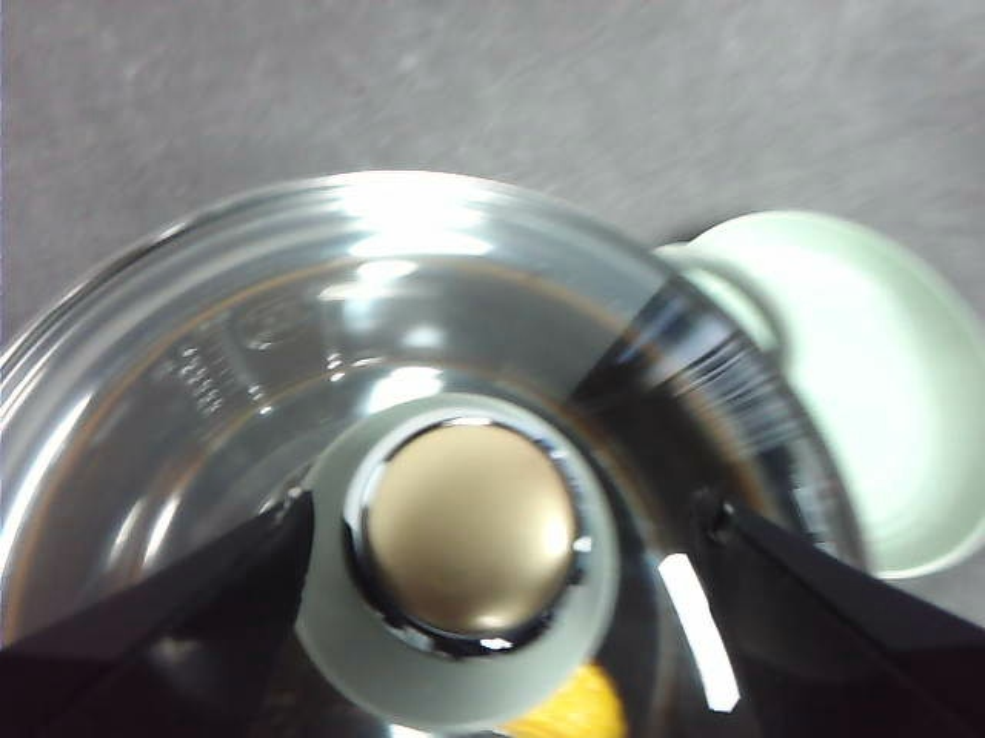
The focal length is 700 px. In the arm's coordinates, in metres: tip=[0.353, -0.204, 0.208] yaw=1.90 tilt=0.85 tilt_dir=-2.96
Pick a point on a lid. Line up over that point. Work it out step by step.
Lid: at (473, 472)
Going straight down, the gripper lands at: (503, 511)
Offset right in the picture ≈ -0.006 m
Offset up in the picture ≈ 0.006 m
Picture right, in the arm's axes = (cos(yaw), sin(yaw)) = (cos(1.90), sin(1.90)) = (-0.323, 0.946)
Picture up, in the arm's axes = (-sin(yaw), cos(yaw)) = (-0.946, -0.323)
Move = offset right × picture right + offset up × picture up = -0.006 × (-0.323, 0.946) + 0.006 × (-0.946, -0.323) = (-0.004, -0.008) m
New position = tip + move = (0.353, -0.204) + (-0.004, -0.008) = (0.349, -0.212) m
Distance to move = √((-0.004)² + (-0.008)²) = 0.009 m
Lined up before moving (within 0.02 m)? 0.009 < 0.02, so yes
